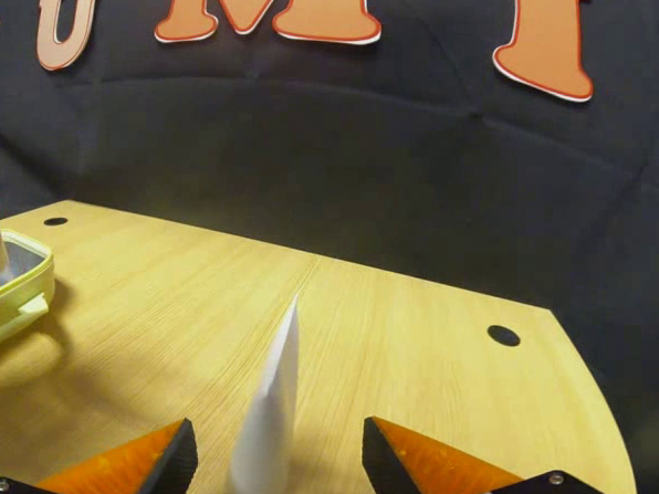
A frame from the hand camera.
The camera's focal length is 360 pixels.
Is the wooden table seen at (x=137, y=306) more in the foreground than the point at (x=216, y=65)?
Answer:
yes
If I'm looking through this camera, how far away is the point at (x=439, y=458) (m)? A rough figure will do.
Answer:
approx. 0.10 m
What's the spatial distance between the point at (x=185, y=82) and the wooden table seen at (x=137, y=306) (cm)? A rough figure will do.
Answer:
approx. 39 cm
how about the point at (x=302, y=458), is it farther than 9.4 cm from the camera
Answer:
yes
